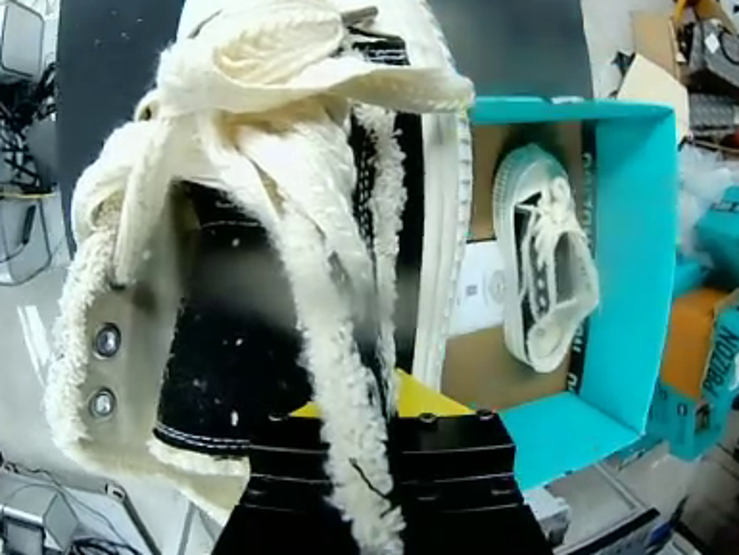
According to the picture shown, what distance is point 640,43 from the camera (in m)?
1.129

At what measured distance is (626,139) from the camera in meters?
0.374

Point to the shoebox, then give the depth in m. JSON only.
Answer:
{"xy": [624, 275], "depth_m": 0.418}

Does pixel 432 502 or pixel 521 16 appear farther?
pixel 521 16

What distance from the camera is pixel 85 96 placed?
1.130 feet

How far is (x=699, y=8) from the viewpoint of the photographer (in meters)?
1.099

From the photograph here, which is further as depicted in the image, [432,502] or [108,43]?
[108,43]

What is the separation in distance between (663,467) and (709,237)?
168.3cm

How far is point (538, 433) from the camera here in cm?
47.8

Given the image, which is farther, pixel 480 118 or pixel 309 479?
pixel 480 118

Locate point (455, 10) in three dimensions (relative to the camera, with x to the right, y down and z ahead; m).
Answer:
(0.098, -0.305, 0.387)

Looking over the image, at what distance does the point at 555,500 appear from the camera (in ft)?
4.102

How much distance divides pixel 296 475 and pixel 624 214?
1.523ft

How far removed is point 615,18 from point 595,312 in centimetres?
140.4

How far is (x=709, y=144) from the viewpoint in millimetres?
1123

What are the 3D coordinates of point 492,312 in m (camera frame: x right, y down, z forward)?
(0.153, 0.045, 0.491)

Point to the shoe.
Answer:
(271, 217)

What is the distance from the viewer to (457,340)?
1.625 ft

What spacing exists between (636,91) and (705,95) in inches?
17.10
